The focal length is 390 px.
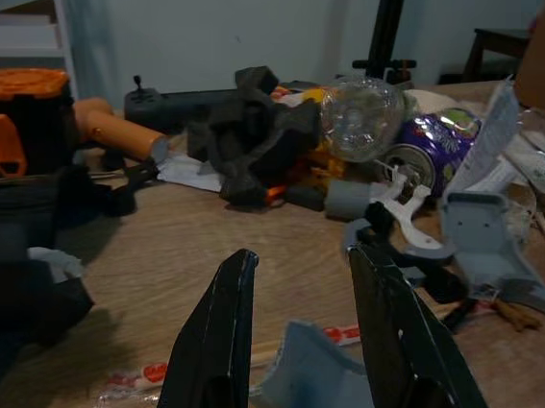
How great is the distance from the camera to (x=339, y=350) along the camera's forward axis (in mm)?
192

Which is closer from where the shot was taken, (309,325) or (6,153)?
(309,325)

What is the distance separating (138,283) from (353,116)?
0.19 m

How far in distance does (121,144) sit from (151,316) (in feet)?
0.65

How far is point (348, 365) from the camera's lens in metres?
0.19

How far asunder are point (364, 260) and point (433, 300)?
168 millimetres

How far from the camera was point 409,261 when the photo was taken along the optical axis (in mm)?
262

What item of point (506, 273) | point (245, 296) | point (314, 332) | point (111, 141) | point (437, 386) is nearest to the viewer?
point (437, 386)

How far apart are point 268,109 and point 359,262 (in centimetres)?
22.0

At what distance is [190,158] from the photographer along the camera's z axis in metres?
0.36

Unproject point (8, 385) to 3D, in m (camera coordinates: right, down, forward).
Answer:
(-0.121, 0.083, 0.178)

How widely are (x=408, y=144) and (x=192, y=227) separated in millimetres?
184

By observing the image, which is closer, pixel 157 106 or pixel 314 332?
pixel 314 332

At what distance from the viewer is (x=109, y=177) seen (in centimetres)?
33.2

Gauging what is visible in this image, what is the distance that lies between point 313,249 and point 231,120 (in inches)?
4.66

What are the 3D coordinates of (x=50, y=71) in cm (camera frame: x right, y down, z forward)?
(-17.9, -10.7, 30.7)

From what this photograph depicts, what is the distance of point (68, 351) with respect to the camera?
0.19m

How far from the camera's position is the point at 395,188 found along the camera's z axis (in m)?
0.32

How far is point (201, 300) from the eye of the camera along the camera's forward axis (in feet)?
0.28

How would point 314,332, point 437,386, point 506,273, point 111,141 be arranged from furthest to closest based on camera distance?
1. point 111,141
2. point 506,273
3. point 314,332
4. point 437,386

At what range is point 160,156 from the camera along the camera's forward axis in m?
0.36

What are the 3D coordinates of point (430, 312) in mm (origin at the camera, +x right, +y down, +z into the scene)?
(32, 22, 80)

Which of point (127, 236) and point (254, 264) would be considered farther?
point (127, 236)
